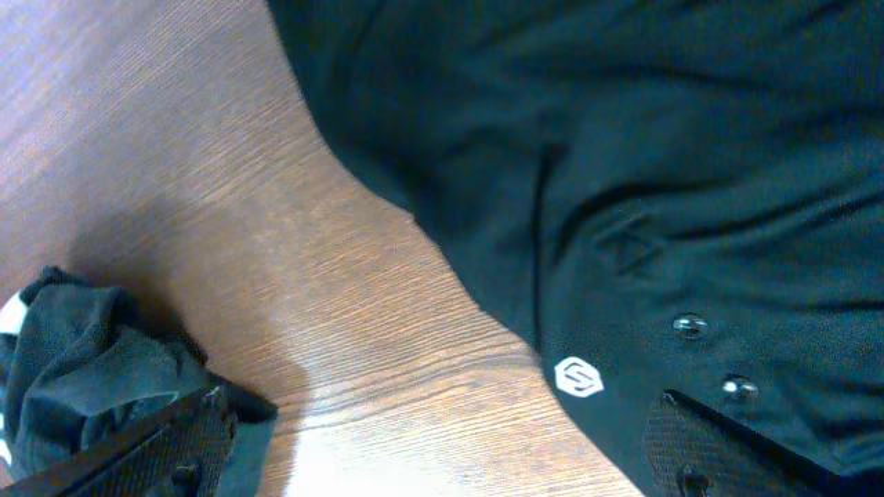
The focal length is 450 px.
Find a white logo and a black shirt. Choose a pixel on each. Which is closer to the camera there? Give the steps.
White logo: at (578, 378), depth ≈ 22.9 cm
Black shirt: at (625, 147), depth ≈ 20.4 cm
Compare the depths: 20.4 < 22.9
Closer to the camera: black shirt
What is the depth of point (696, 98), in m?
0.19
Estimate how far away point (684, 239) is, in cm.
19.7
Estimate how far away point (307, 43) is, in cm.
26.1
